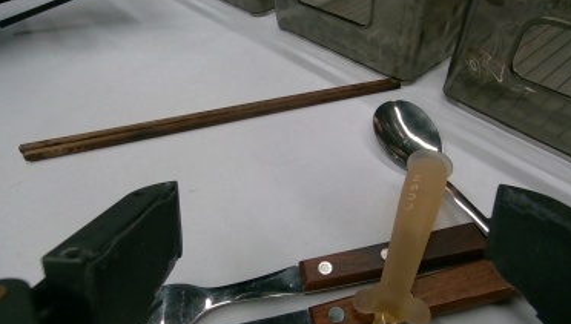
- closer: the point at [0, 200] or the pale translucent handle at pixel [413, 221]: The pale translucent handle at pixel [413, 221].
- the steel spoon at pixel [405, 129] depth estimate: 18 cm.
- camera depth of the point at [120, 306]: 6 cm.
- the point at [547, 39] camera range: 23 cm.
